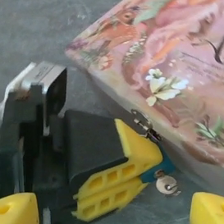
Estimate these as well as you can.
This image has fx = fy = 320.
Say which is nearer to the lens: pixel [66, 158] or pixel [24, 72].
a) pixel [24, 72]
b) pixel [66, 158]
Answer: b
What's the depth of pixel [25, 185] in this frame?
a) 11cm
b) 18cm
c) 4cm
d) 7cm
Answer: b
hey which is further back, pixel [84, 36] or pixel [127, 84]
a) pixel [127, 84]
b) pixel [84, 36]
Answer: b
